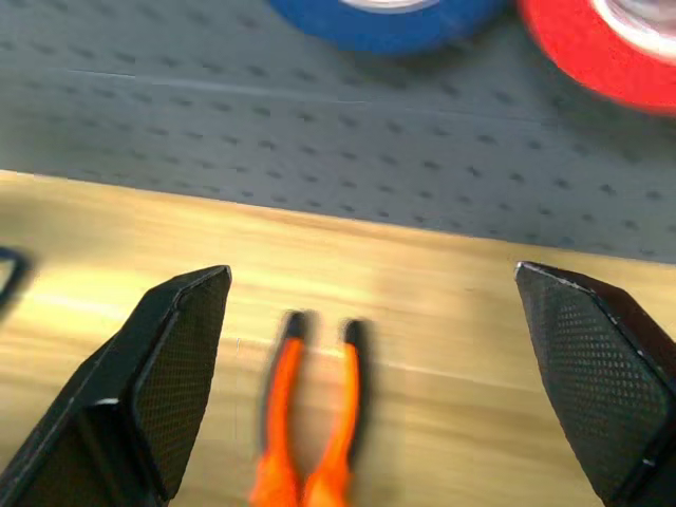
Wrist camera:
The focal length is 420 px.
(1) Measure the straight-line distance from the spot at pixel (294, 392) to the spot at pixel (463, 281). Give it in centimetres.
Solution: Estimated: 12.8 centimetres.
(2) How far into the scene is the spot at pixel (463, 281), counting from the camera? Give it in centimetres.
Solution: 27.1 centimetres or so.
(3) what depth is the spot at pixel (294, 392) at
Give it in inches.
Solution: It's about 9.1 inches away.
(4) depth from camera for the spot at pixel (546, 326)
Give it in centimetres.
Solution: 8.8 centimetres, roughly.
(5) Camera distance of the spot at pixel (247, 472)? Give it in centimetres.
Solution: About 20.8 centimetres from the camera.
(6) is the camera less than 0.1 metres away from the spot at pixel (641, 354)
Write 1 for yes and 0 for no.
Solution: 1
